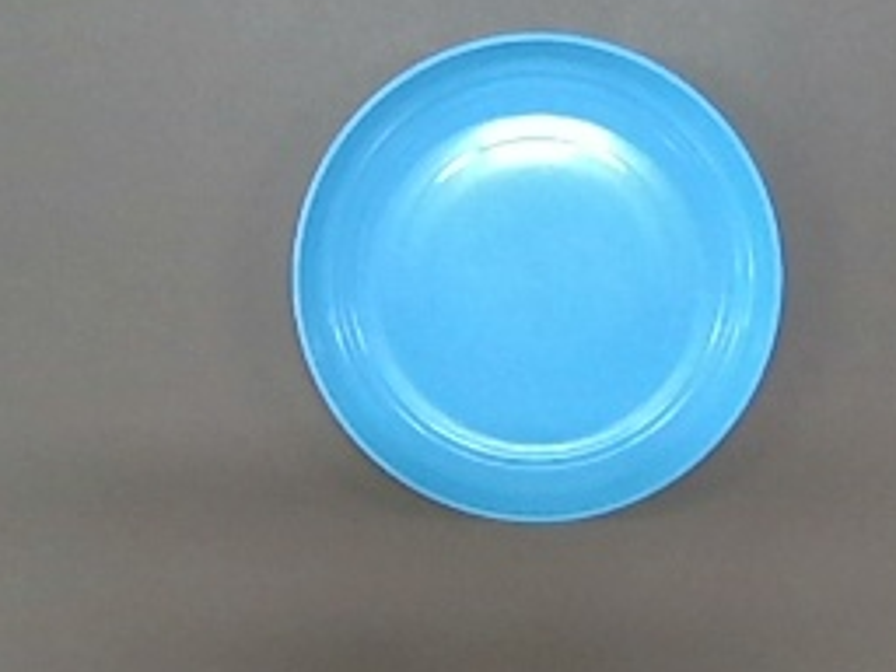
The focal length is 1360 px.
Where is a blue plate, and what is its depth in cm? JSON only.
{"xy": [540, 267], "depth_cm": 56.6}
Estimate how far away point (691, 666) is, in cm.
60.4
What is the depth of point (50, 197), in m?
0.566
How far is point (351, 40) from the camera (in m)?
0.555
